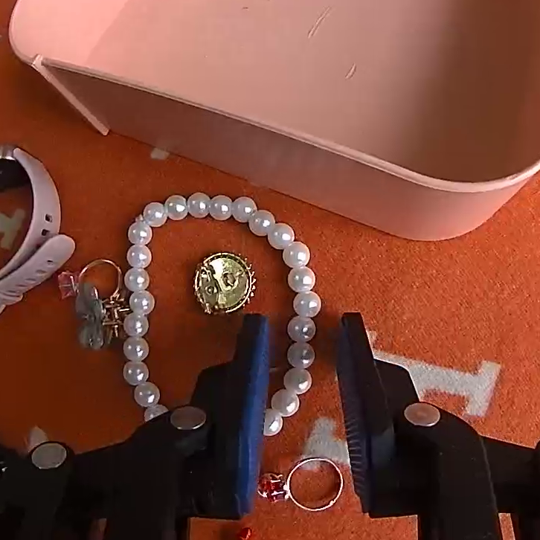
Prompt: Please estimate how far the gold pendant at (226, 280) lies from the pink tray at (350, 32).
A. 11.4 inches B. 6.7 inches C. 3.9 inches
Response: C. 3.9 inches

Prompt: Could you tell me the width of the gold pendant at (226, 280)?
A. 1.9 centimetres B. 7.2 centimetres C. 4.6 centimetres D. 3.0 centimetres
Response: A. 1.9 centimetres

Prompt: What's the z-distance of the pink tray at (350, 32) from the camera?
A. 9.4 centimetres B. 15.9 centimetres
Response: B. 15.9 centimetres

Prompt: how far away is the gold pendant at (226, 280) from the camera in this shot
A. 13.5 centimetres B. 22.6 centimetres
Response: A. 13.5 centimetres

